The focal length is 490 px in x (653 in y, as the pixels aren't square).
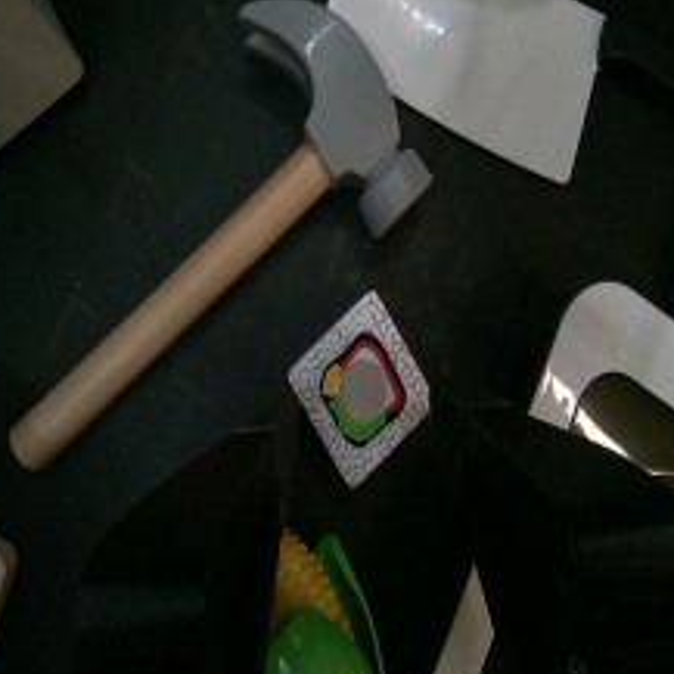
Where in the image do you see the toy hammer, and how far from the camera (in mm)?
(225, 237), 163 mm

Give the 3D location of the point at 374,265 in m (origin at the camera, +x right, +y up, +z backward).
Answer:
(0.014, 0.020, -0.182)

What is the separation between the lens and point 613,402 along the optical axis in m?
0.15

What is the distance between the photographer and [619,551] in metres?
0.07

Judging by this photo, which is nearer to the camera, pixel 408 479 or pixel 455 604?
pixel 455 604

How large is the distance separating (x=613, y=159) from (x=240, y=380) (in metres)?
0.16

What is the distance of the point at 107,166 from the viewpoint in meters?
0.18

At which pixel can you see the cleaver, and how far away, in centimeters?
[482,45], 18.1 centimeters

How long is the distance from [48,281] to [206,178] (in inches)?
2.46

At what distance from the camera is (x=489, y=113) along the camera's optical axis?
0.18 m

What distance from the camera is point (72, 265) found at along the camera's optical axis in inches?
6.96

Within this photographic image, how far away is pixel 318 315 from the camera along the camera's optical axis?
0.595 ft

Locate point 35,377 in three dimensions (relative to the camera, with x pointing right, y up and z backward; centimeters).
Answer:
(-10.7, -1.1, -17.7)

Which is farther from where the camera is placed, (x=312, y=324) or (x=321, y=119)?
(x=312, y=324)

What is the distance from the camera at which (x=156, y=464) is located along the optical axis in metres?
0.18

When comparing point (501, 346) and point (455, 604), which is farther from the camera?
point (501, 346)

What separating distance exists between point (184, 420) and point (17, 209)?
82 mm

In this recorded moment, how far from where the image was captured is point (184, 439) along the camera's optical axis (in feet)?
0.59

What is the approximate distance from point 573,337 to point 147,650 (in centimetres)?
13.6
